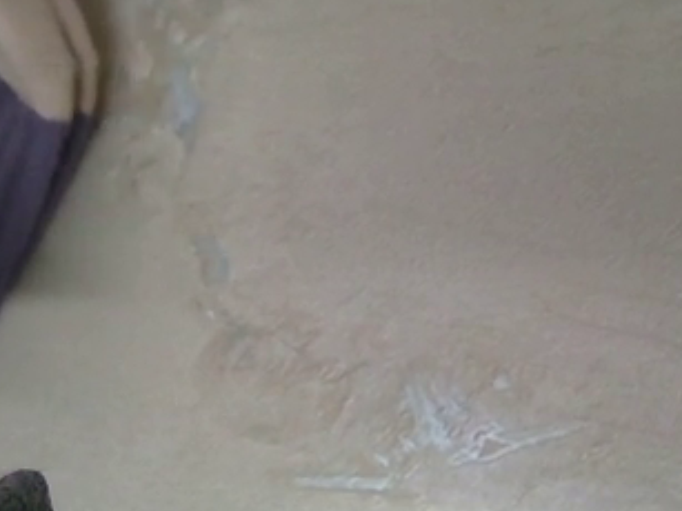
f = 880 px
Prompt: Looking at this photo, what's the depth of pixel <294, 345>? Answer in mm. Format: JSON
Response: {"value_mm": 217}

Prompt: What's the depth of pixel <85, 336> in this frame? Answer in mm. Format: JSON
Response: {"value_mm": 251}

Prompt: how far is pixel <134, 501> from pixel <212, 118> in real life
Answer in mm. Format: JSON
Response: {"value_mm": 103}

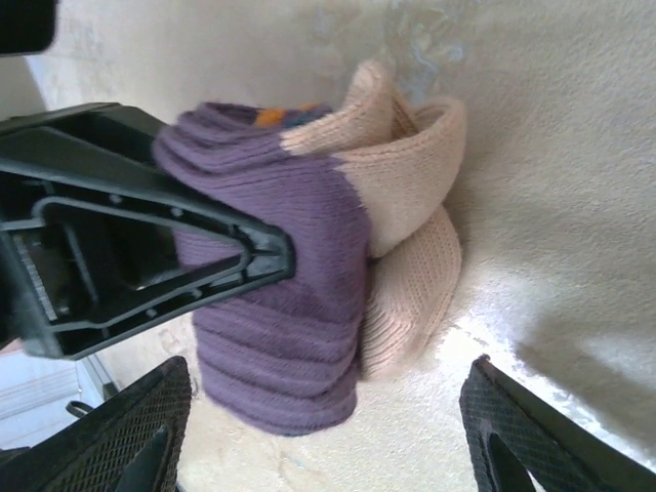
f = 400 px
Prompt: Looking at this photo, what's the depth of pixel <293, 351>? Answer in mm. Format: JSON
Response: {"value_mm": 109}

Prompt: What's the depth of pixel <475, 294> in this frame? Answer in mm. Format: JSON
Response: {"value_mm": 109}

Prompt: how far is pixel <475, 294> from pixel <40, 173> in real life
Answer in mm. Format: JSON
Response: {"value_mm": 113}

